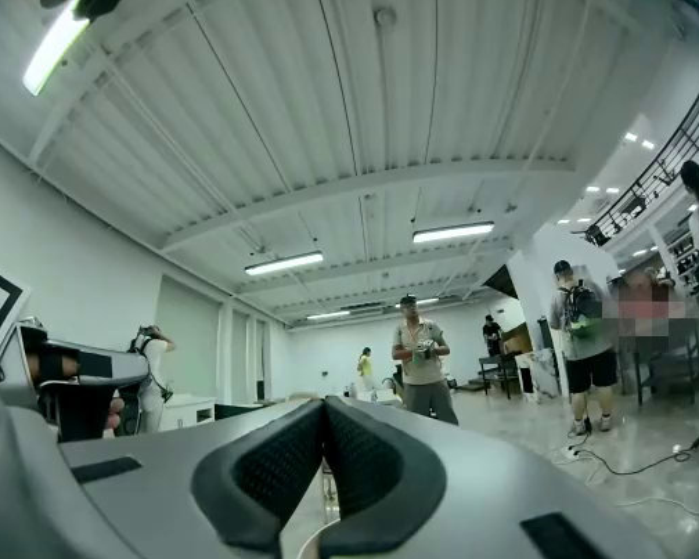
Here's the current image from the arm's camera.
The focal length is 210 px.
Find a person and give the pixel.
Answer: (420, 357)
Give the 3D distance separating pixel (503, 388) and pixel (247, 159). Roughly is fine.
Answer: 5.9 metres
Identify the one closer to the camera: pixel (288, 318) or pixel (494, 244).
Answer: pixel (494, 244)
